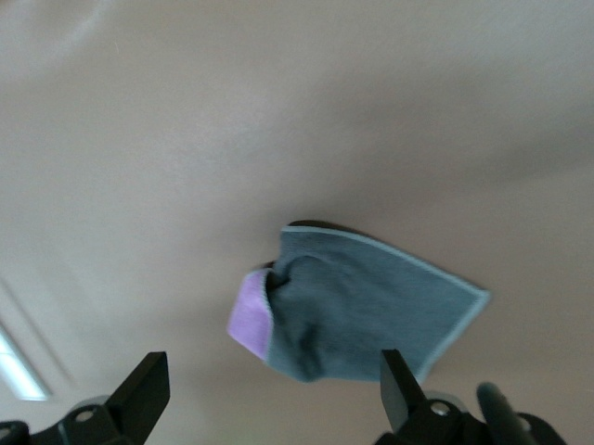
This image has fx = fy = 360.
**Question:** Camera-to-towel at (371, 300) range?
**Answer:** Looks like 33.4 cm.

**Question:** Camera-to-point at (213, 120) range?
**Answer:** Looks like 33.1 cm.

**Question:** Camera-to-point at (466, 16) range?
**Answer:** Looks like 22.6 cm.

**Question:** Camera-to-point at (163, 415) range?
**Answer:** Looks like 59.4 cm.

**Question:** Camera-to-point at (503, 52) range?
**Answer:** Looks like 22.5 cm.

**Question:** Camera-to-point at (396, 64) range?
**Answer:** Looks like 25.2 cm.

